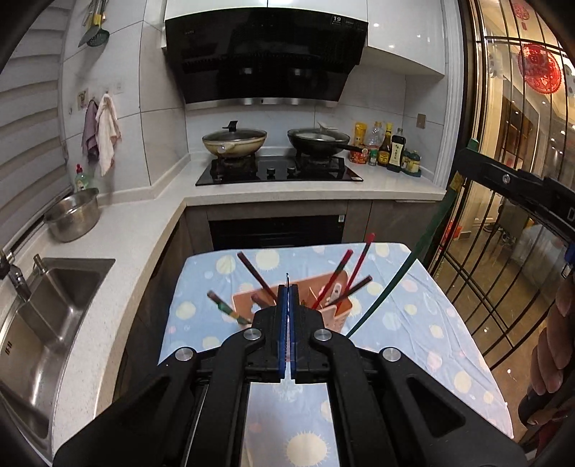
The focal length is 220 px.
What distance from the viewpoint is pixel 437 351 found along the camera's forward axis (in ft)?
1.119

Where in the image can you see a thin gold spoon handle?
[286,278]

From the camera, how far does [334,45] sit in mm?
712

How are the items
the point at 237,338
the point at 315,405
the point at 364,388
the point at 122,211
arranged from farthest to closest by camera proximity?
1. the point at 122,211
2. the point at 315,405
3. the point at 237,338
4. the point at 364,388

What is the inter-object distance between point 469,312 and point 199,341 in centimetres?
176.0

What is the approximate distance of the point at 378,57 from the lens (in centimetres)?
83.3

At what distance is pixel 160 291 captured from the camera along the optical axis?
0.545 meters

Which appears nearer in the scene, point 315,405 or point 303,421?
point 303,421

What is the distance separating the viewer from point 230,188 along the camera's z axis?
855 millimetres

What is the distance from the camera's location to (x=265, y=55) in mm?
771

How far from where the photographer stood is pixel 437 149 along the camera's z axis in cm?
100.5

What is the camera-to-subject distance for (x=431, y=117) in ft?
3.223

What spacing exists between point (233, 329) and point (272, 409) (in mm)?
177

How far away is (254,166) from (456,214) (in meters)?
1.127

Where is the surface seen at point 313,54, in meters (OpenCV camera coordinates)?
(0.118, -0.818, 0.764)

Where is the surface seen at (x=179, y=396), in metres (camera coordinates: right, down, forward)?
(-0.032, 0.048, 0.046)

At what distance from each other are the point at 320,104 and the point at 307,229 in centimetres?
76.3

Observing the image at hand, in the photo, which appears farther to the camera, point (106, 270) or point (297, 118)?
point (297, 118)
